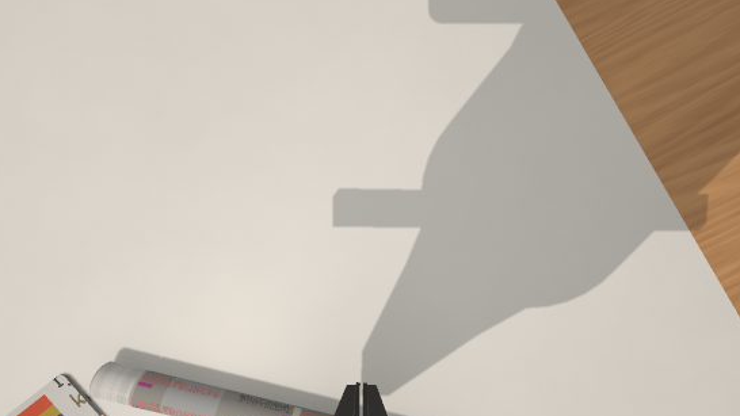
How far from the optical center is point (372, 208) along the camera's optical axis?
0.419 ft

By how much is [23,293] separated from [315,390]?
103mm

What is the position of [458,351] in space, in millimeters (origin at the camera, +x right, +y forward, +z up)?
(31, 131, -51)

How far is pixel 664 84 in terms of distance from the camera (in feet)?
0.423

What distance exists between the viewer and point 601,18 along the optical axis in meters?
0.127

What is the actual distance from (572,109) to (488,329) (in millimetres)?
82

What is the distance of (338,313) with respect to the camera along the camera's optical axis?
0.129m

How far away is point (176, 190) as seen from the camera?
0.126 m

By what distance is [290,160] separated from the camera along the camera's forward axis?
0.126 meters

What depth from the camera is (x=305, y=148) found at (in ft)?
0.414

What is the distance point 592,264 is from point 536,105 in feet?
0.195

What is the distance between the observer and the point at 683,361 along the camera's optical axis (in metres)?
0.133

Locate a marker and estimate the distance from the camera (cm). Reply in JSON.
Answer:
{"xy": [239, 411], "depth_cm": 11.9}

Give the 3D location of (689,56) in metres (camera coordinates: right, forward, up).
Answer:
(0.109, 0.129, 0.052)
